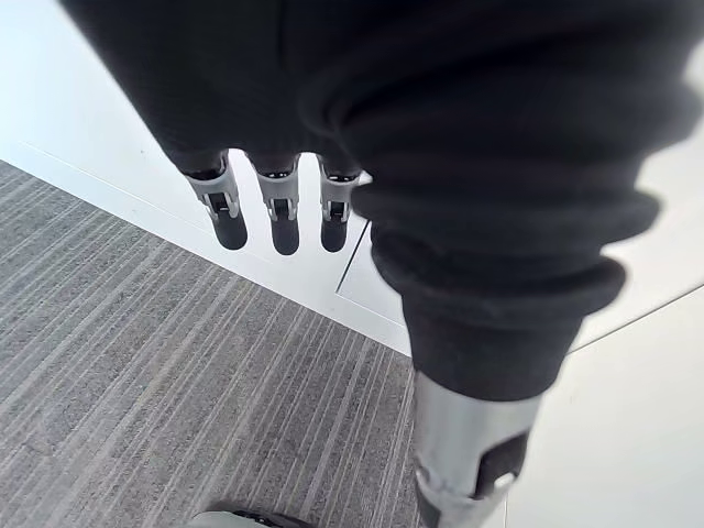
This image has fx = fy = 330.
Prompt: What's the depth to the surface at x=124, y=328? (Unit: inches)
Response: 23.4

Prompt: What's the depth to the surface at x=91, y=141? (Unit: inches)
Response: 22.2

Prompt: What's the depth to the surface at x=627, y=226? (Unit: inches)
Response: 2.6

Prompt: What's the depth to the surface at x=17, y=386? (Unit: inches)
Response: 19.9

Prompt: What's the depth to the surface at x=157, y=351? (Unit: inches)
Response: 23.1

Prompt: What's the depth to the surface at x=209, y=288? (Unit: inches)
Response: 26.4

